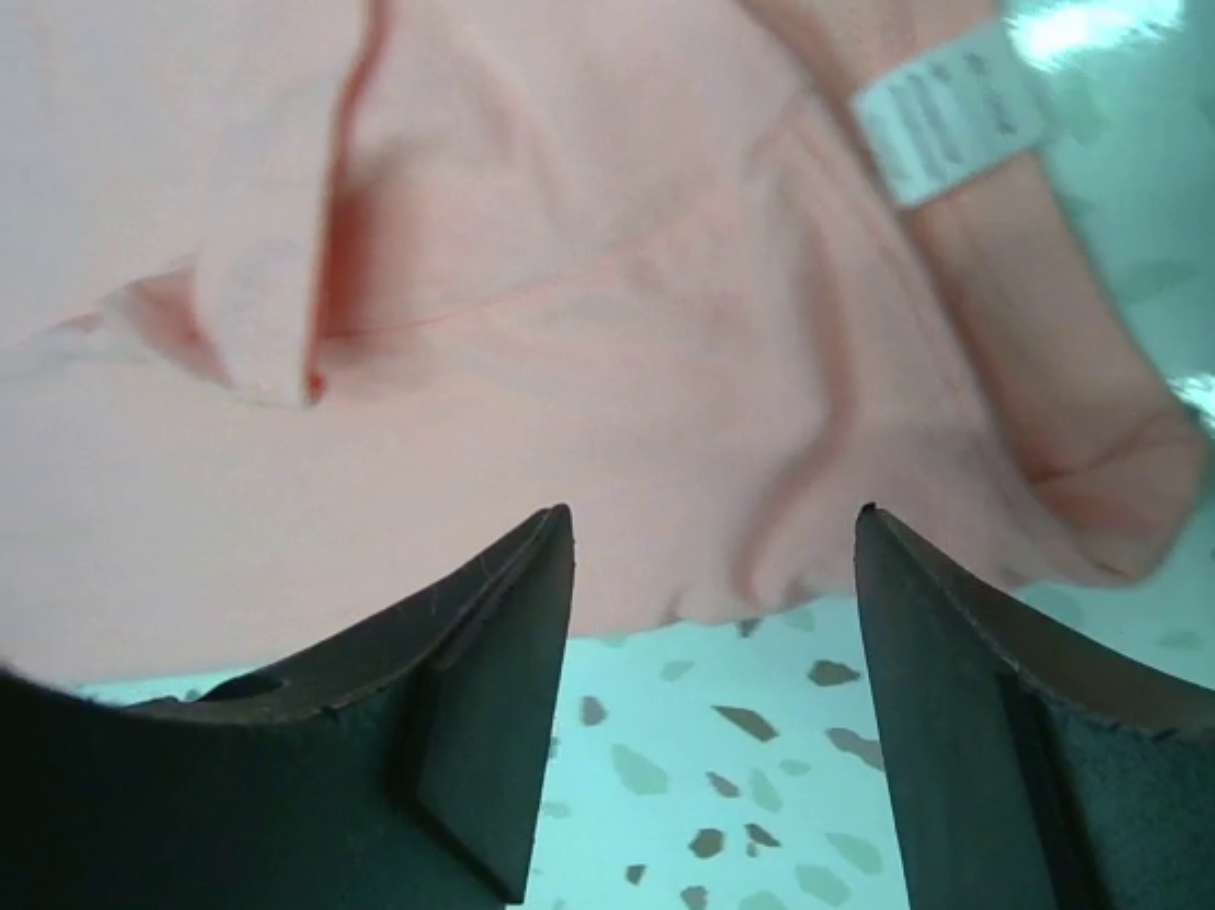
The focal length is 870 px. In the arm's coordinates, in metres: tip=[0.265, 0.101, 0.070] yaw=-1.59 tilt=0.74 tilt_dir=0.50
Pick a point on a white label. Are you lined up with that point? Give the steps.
White label: pixel (957, 110)
Where the gripper would land if lowered vertically: (822, 442)
Error right in the picture ≈ 0.028 m
Error up in the picture ≈ 0.073 m
Picture right, in the arm's axes = (cos(yaw), sin(yaw)) = (cos(-1.59), sin(-1.59)) = (-0.019, -1.000)
Picture up, in the arm's axes = (-sin(yaw), cos(yaw)) = (1.000, -0.019)
Move = error right × picture right + error up × picture up = 0.028 × (-0.019, -1.000) + 0.073 × (1.000, -0.019) = (0.072, -0.029) m
Target = tip + move = (0.265, 0.101) + (0.072, -0.029) = (0.337, 0.072) m
Length of the move = √(0.072² + (-0.029)²) = 0.078 m
Lined up (within 0.02 m)? 0.078 ≥ 0.02, so no
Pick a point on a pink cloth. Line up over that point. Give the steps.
Pink cloth: pixel (474, 226)
Where the gripper would land if lowered vertically: (822, 442)
Error right in the picture ≈ -0.095 m
Error up in the picture ≈ 0.049 m
Picture right, in the arm's axes = (cos(yaw), sin(yaw)) = (cos(-1.59), sin(-1.59)) = (-0.019, -1.000)
Picture up, in the arm's axes = (-sin(yaw), cos(yaw)) = (1.000, -0.019)
Move = error right × picture right + error up × picture up = -0.095 × (-0.019, -1.000) + 0.049 × (1.000, -0.019) = (0.051, 0.094) m
Target = tip + move = (0.265, 0.101) + (0.051, 0.094) = (0.316, 0.195) m
Length of the move = √(0.051² + 0.094²) = 0.107 m
Lined up before moving (within 0.02 m)? 0.107 ≥ 0.02, so no
